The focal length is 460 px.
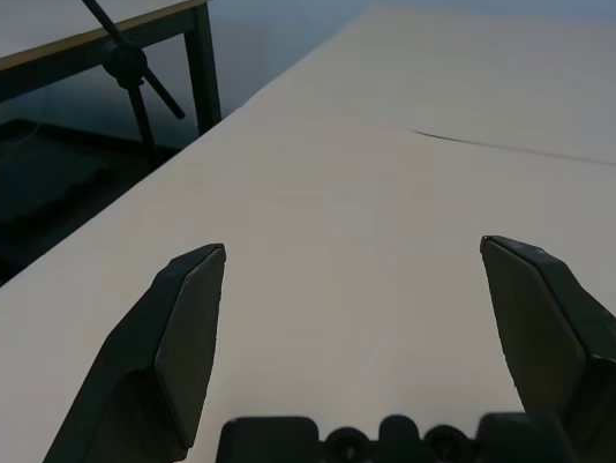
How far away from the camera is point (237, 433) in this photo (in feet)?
0.21

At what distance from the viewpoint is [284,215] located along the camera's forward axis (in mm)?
332

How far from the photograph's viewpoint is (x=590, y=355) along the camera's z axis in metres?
0.07

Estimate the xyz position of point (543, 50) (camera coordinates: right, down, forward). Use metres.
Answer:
(0.366, -0.281, 0.697)

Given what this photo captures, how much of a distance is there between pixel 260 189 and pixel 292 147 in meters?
0.08

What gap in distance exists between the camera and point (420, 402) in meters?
0.20

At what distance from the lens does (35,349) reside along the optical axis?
23.1 centimetres

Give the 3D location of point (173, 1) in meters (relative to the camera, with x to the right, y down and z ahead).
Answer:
(-0.298, -0.510, 1.029)

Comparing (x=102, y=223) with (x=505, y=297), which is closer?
(x=505, y=297)

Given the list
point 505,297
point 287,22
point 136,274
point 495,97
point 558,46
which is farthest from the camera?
point 287,22

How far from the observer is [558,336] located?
0.273 ft

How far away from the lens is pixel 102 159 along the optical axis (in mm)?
1974

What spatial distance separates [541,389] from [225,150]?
36.8 centimetres

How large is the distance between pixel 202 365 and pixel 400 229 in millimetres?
234

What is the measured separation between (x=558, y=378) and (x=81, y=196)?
188.5 cm

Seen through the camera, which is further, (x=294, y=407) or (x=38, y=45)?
(x=38, y=45)

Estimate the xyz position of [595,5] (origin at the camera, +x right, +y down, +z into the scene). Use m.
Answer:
(0.658, -0.517, 1.026)

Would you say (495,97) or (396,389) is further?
(495,97)

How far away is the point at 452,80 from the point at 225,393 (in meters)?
0.51

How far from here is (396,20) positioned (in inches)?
34.92

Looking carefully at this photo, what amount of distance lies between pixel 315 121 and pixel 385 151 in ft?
0.31

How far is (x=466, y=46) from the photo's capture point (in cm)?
72.1

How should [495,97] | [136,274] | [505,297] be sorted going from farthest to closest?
[495,97] → [136,274] → [505,297]
